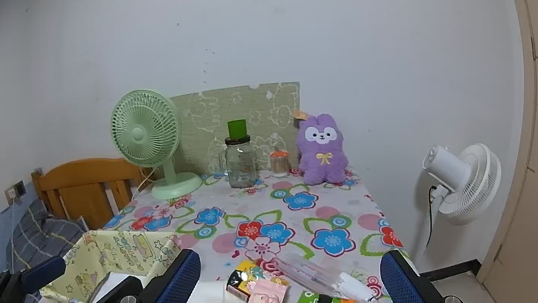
Prompt: From the camera's view, which of the two is not the rightmost: the green fan or the purple plush rabbit?
Response: The green fan

Prompt: From the camera's view, to catch the purple plush rabbit before it topples sideways into the green fan, put the support on its right or left side?
Response: Left

